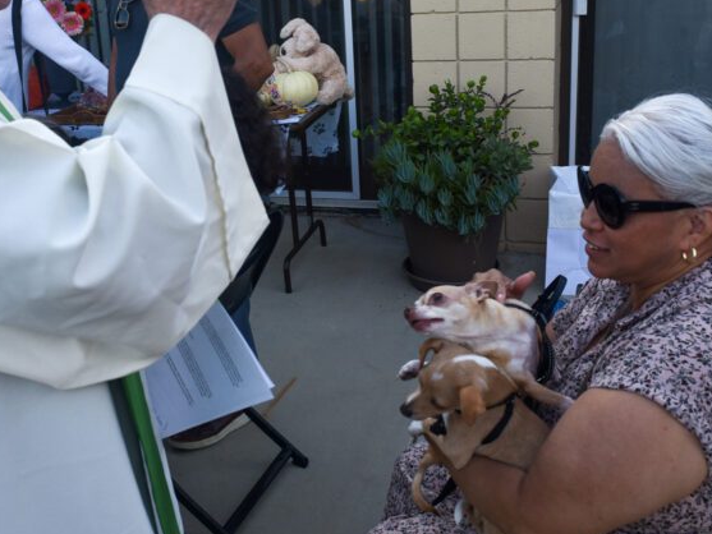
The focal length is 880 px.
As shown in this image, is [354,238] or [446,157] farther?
[354,238]

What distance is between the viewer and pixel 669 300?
1535 millimetres

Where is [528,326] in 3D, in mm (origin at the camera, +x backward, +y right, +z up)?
(-1574, 301, -102)

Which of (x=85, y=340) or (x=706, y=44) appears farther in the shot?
(x=706, y=44)

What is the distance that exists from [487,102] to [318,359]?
1.69 metres

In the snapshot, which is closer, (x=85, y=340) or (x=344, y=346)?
(x=85, y=340)

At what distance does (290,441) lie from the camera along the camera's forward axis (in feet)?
10.8

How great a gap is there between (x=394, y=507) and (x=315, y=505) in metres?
0.95

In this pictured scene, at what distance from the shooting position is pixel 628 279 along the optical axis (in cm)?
165

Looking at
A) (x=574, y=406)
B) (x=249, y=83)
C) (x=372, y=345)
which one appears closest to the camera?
(x=574, y=406)

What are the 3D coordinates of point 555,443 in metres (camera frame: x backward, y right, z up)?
(-1.33, 0.29, -0.26)

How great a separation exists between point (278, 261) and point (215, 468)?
6.51ft

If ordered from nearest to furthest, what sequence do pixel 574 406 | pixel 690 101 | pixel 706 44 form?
1. pixel 574 406
2. pixel 690 101
3. pixel 706 44

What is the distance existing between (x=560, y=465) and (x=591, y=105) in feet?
14.1

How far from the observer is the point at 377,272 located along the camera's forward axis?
4812 millimetres

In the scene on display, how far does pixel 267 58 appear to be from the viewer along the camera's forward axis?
9.11 ft

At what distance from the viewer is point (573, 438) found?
1320 mm

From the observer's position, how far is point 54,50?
3365 mm

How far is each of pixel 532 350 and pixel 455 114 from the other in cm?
293

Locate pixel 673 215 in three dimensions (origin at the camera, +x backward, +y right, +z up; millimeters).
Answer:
(-1567, 553, 92)

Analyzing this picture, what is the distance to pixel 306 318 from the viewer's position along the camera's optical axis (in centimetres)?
430

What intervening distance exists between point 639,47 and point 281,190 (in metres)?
2.34

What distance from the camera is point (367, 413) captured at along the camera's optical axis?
3.45 m
